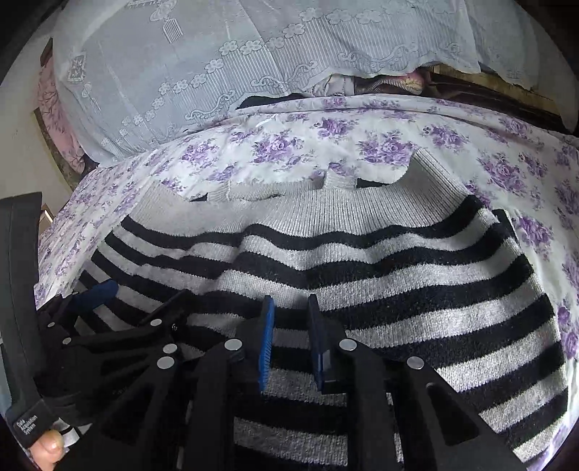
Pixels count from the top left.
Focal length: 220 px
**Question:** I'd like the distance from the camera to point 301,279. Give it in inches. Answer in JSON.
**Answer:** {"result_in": 5.0}

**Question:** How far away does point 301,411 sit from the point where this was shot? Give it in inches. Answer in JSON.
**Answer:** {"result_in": 3.2}

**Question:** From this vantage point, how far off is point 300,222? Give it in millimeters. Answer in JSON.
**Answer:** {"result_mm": 160}

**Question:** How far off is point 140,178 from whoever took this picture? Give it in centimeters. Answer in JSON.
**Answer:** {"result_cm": 36.9}

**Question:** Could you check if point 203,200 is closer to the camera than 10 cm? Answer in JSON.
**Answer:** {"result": false}

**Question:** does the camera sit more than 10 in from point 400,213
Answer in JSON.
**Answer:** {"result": false}

